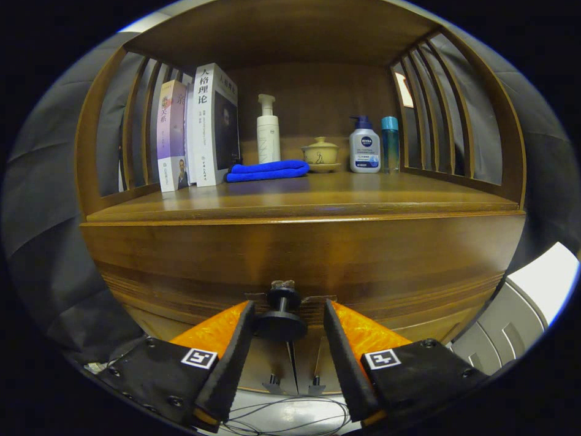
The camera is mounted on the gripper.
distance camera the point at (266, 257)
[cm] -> 14.1 centimetres
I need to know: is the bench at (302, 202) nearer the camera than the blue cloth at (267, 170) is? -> yes
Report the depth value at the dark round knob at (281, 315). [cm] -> 11.7 centimetres
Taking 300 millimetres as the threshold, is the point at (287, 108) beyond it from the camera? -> yes
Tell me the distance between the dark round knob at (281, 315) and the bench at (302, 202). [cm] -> 9.0 centimetres
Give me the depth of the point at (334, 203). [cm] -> 13.6 centimetres
